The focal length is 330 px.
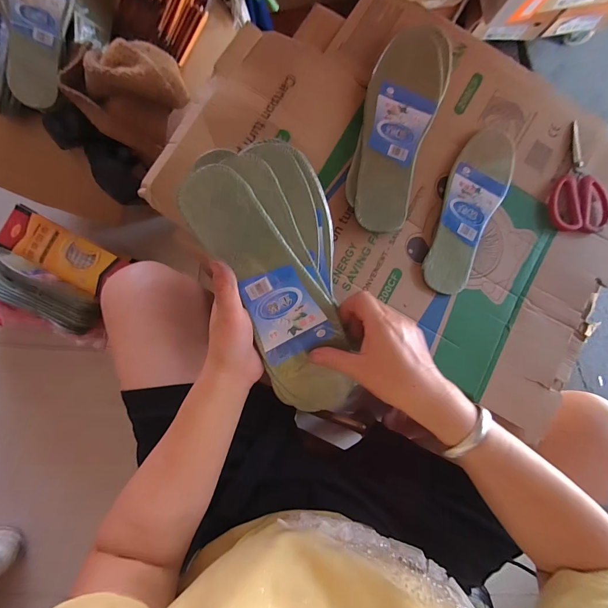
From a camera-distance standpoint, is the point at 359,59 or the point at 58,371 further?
the point at 58,371

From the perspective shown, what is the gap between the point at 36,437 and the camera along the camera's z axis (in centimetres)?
88.5

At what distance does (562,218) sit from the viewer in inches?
16.82

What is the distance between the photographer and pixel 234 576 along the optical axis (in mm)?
221

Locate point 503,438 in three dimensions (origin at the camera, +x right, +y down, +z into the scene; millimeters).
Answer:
(174, 118, 288)

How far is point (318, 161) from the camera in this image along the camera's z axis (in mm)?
401

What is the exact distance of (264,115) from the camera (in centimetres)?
38.2

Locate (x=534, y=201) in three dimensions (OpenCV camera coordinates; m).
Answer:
(0.290, -0.128, 0.423)

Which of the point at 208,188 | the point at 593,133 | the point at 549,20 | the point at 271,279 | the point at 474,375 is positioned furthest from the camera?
the point at 549,20

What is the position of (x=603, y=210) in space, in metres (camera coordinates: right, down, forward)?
(0.378, -0.118, 0.427)

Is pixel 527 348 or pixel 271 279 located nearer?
pixel 271 279

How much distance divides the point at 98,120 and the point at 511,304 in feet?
2.103

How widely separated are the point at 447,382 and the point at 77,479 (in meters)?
1.111

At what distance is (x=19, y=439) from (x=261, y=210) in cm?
102.9

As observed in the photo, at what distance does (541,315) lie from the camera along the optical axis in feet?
1.372

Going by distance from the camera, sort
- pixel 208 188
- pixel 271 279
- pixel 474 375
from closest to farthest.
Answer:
pixel 208 188 < pixel 271 279 < pixel 474 375

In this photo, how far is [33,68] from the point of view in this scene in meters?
0.478

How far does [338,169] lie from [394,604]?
0.411 metres

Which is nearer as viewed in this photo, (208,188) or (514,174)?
(208,188)

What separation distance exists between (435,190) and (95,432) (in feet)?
3.635

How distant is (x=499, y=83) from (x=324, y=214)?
322mm

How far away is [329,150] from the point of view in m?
0.404

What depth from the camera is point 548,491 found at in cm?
26.9
